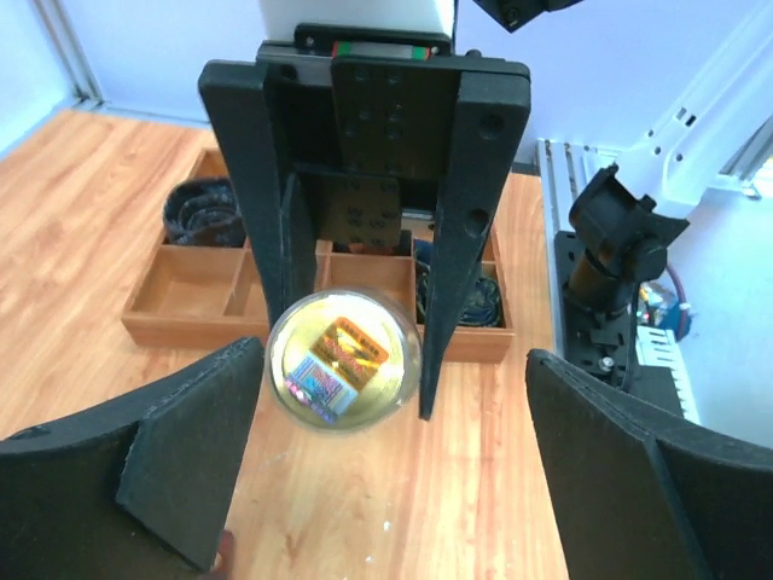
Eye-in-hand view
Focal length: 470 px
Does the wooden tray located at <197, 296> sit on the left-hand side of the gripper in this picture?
Yes
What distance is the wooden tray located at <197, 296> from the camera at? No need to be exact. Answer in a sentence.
It's about 19 inches away.
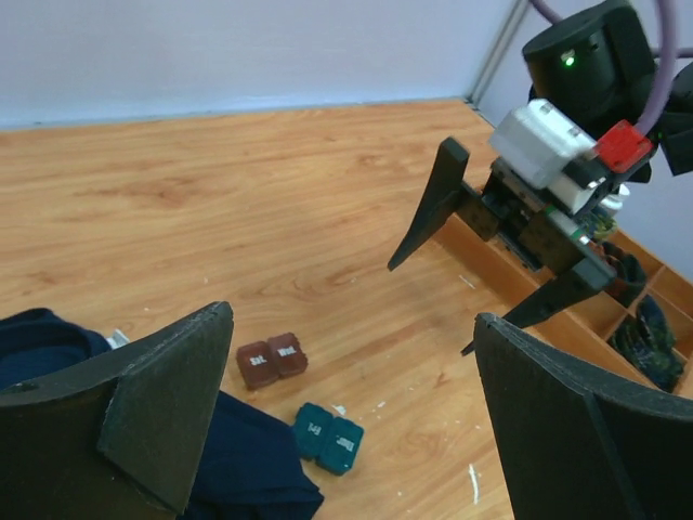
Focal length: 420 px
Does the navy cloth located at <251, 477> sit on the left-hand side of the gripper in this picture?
Yes
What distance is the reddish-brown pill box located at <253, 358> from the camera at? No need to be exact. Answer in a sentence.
It's about 15 inches away.
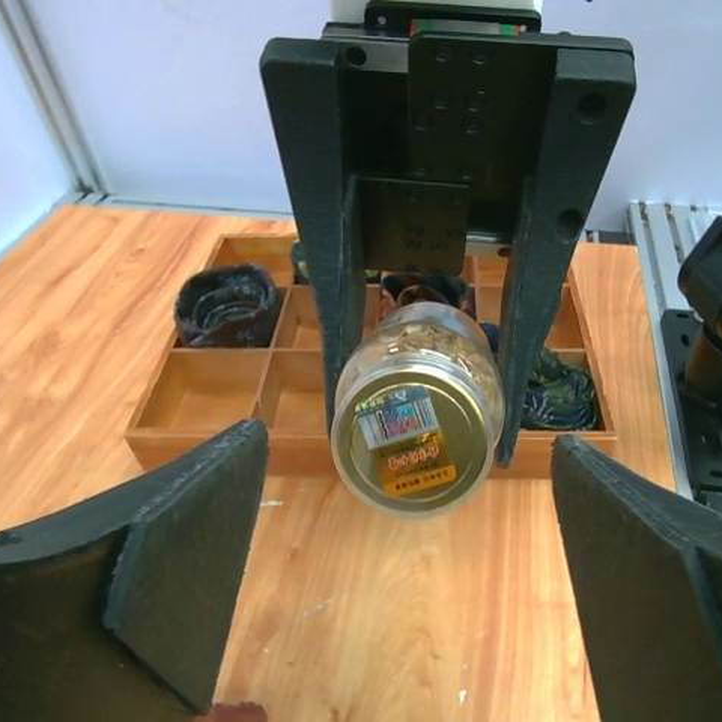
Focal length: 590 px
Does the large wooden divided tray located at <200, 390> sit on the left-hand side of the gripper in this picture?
Yes
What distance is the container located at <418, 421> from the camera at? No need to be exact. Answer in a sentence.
It's about 5 inches away.
